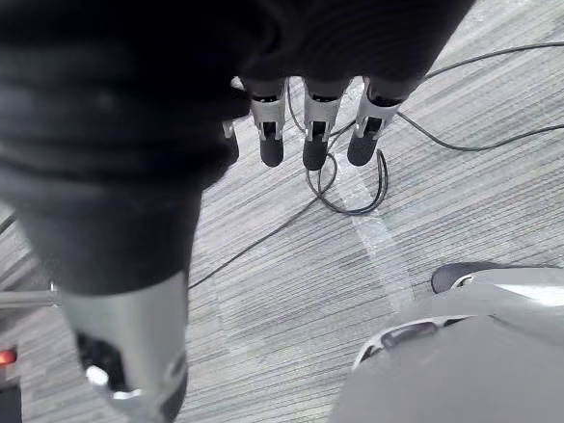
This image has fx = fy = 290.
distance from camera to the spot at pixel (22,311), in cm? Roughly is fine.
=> 103 cm
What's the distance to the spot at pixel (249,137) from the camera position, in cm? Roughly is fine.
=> 79 cm
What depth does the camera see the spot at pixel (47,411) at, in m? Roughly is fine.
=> 0.86 m
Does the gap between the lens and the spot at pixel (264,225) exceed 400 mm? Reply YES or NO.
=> YES
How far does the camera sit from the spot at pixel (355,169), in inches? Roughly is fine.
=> 25 in
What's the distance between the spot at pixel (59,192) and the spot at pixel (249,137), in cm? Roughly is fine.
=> 77 cm
